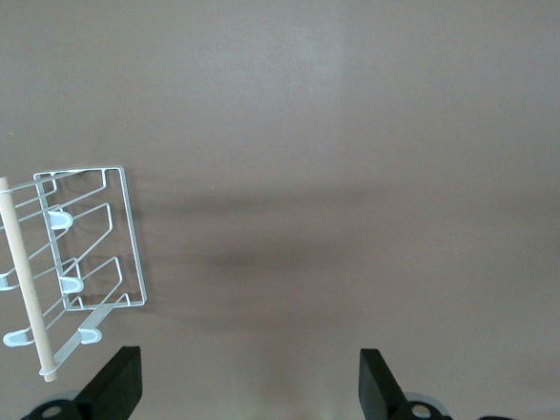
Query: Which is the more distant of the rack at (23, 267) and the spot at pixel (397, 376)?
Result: The spot at pixel (397, 376) is the farther one.
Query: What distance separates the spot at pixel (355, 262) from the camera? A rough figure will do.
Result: Roughly 0.59 metres from the viewpoint.
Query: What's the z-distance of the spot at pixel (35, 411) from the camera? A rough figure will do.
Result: It's about 0.10 metres away.
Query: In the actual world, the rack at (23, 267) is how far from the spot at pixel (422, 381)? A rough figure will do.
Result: roughly 0.64 metres
